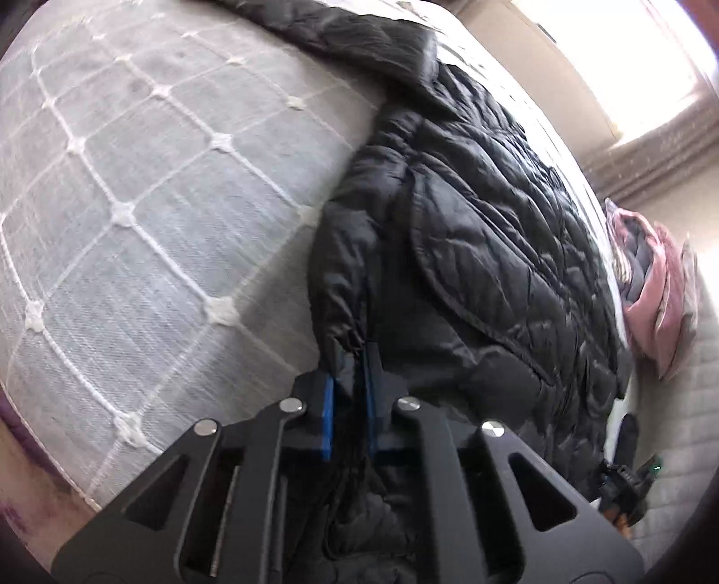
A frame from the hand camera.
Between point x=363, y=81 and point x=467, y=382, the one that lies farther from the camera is point x=363, y=81.
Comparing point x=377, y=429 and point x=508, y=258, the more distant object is point x=508, y=258.
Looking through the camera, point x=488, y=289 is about 15 centimeters away.
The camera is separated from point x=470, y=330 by 15 centimeters.
